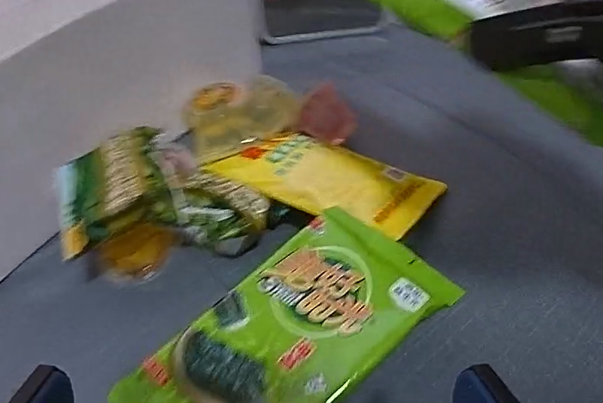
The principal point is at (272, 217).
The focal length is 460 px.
- Determine the 3D coordinates of the yellow packet in the camera frame, defined as x forward, y right, z down, and express them in centimetres.
= (26.0, 2.5, -3.2)
